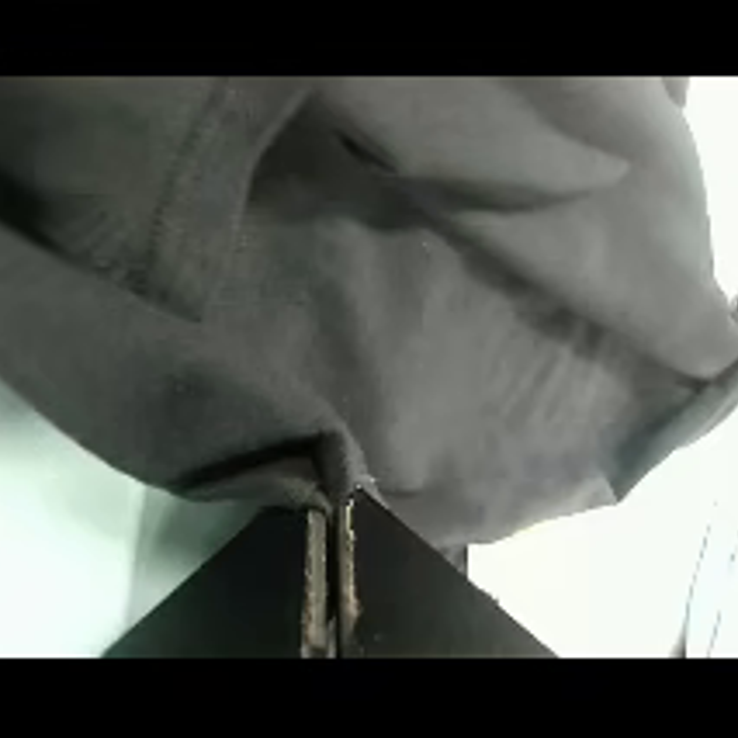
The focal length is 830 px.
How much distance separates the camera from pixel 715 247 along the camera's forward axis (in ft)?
1.603

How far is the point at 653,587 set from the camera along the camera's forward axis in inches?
22.69

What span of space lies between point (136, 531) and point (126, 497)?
11 mm

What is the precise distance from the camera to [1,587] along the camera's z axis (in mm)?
178

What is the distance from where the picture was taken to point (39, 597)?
0.186 metres

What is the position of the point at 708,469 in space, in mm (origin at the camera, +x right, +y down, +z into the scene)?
(245, 73, 609)

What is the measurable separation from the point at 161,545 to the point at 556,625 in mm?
295

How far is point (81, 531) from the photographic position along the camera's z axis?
19.1cm

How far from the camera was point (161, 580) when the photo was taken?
0.705 ft

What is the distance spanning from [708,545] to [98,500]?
23.34 inches

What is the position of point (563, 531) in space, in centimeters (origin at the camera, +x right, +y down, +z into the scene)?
(9.7, 8.2, 42.1)

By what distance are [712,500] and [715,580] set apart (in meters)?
0.077

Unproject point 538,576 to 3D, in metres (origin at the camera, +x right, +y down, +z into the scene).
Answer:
(0.084, 0.103, 0.412)

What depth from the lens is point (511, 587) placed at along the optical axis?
15.36 inches

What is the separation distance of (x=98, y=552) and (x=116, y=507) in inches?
0.45

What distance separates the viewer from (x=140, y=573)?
0.686 ft

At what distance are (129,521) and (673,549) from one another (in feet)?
1.592

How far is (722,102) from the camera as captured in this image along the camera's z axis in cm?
43.5
